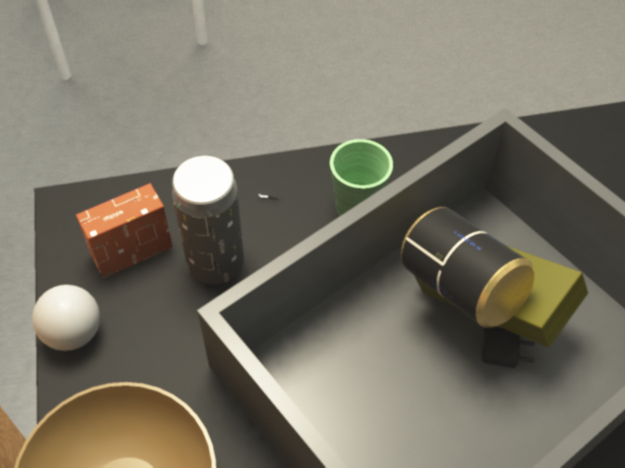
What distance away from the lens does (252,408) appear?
77.4 cm

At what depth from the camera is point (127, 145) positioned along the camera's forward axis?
2033mm

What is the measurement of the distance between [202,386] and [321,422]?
12.6 cm

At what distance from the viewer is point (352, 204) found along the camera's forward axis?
0.91 meters

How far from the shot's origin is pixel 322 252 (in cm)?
79.8

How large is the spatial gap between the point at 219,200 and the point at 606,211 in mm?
384

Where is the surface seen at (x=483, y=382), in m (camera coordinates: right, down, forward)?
(0.172, 0.150, 0.834)

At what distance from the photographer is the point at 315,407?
815 mm

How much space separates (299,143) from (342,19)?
1.538 feet

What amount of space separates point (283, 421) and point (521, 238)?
383 millimetres

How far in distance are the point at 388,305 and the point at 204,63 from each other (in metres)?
1.47

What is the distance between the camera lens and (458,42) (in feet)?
7.40

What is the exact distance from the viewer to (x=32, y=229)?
1.89m

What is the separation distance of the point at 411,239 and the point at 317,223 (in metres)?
0.18

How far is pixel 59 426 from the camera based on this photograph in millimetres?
760

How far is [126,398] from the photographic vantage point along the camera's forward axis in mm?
777

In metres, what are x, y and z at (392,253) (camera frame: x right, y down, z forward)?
(0.089, 0.022, 0.919)

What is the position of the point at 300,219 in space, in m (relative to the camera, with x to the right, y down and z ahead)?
(-0.013, -0.017, 0.947)
